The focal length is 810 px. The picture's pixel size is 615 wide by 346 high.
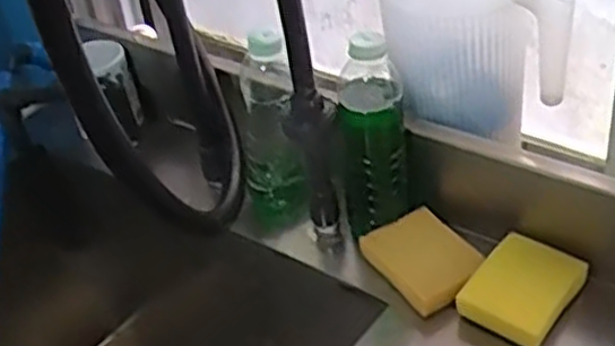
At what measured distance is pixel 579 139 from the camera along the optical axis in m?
0.814

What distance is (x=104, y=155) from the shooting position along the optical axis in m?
0.621

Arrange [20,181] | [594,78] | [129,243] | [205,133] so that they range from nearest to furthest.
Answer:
[594,78]
[205,133]
[20,181]
[129,243]

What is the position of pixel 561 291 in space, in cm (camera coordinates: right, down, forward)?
(21.5, 10.0, 67.9)

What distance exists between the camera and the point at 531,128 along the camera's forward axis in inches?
31.99

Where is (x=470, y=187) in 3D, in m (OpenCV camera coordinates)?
(0.171, 0.015, 0.842)

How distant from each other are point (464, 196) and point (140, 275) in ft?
1.867

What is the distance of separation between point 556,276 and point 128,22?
797mm

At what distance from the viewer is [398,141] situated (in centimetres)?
74.1

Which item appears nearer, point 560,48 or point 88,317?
point 560,48

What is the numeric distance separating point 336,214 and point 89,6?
1.881 ft

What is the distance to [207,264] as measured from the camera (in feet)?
4.059

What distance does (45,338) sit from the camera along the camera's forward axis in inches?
46.74

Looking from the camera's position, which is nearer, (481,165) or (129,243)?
(481,165)

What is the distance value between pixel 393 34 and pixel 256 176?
209mm

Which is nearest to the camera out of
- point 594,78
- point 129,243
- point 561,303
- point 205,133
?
point 561,303

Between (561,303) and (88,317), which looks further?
(88,317)

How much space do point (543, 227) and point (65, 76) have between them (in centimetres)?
43.8

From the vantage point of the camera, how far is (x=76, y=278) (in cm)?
117.1

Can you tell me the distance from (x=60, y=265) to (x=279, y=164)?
1.548ft

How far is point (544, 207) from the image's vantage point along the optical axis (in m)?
0.731

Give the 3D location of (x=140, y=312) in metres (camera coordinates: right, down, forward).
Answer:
(-0.251, 0.210, 1.235)

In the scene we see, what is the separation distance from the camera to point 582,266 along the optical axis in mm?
691
